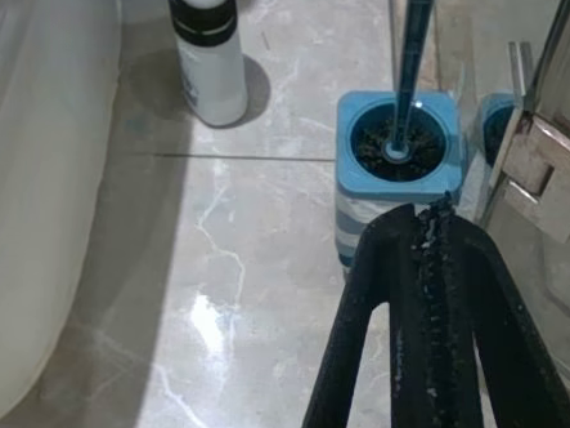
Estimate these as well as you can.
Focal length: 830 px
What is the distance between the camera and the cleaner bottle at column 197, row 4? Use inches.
28.2 inches
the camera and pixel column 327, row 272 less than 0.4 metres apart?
no
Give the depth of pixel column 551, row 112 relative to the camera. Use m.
0.455 metres
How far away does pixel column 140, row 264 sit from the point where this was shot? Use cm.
78.1 centimetres
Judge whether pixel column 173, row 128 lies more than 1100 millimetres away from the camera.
no
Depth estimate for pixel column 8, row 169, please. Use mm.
597 millimetres
